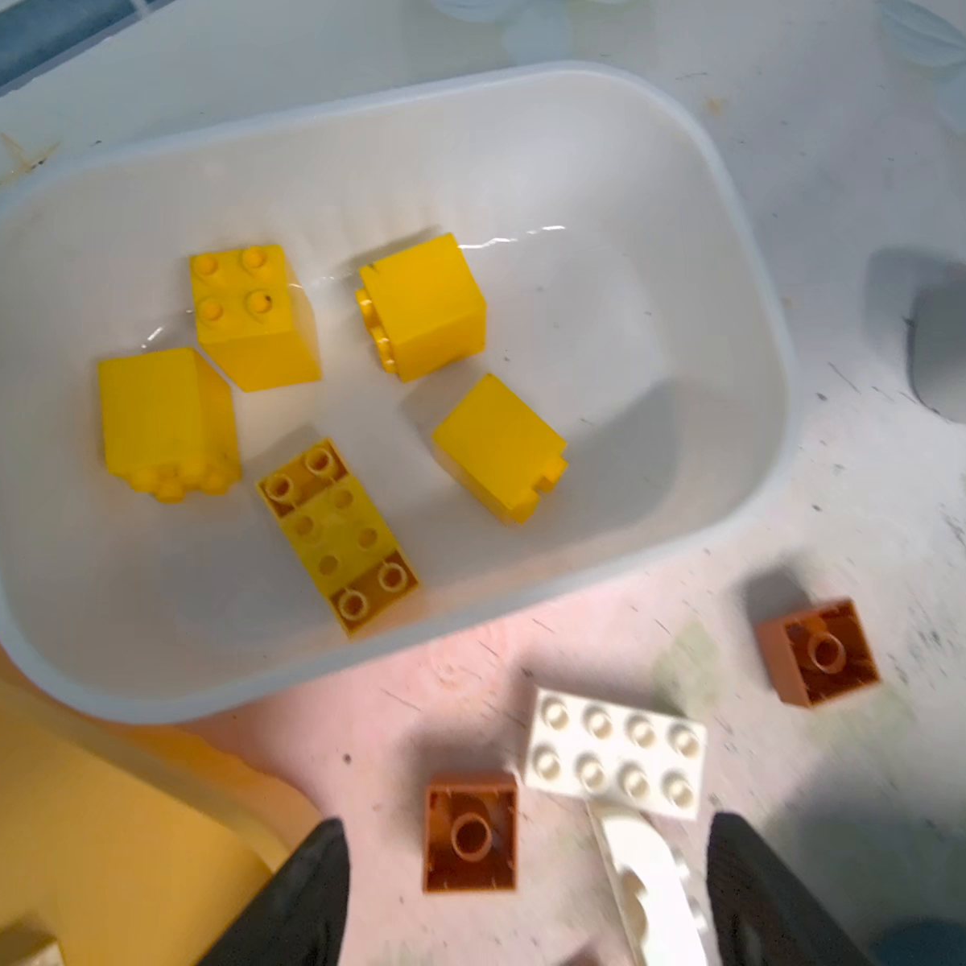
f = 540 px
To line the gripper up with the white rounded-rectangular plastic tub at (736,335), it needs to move 7.7 cm to the right.
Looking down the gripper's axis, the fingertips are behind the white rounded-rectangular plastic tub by 13.8 cm.
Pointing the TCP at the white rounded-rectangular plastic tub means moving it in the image up.
